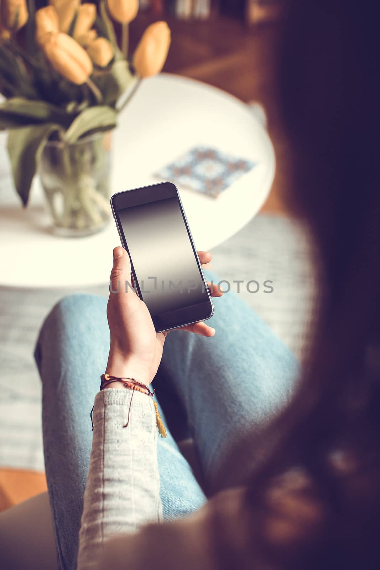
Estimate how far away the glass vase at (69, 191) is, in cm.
75.3
